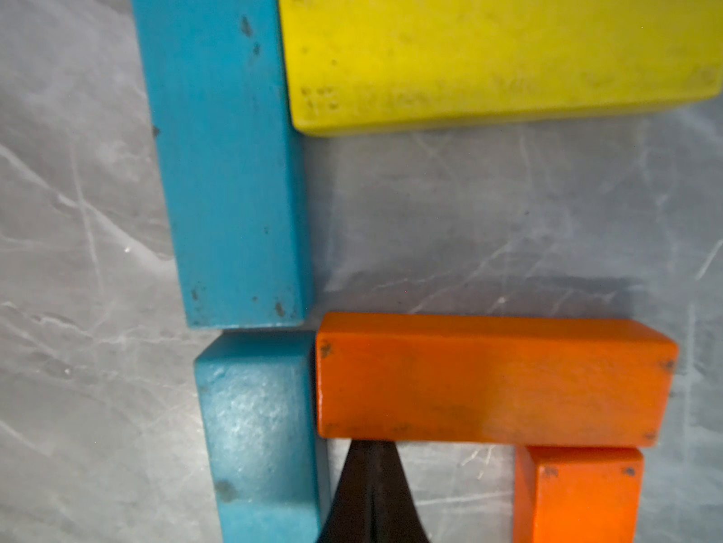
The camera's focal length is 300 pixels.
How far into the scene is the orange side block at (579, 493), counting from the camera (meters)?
0.083 metres.

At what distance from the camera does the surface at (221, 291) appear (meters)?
0.075 metres.

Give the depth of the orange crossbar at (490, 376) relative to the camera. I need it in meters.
0.075 metres.

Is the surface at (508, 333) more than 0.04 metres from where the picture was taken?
Yes.

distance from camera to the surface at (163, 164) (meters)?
0.069 metres.

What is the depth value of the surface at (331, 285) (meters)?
0.089 metres.

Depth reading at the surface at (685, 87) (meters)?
0.060 metres.

